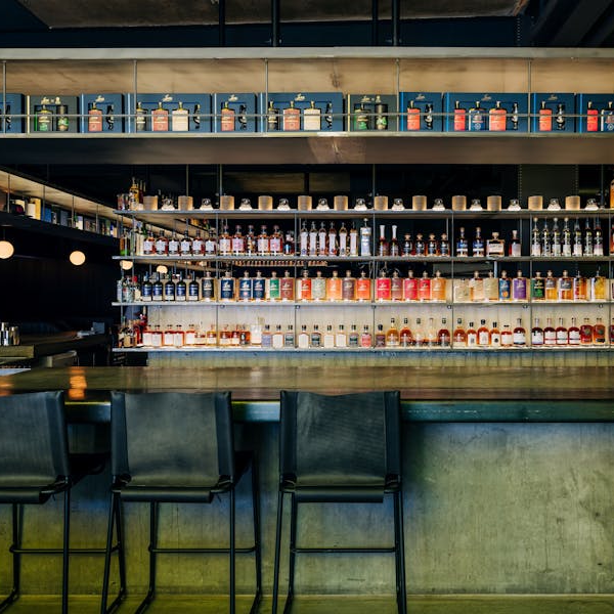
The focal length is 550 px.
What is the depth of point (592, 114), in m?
3.867
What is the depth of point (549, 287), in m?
4.664
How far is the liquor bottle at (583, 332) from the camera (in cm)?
473.4
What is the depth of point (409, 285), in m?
4.645
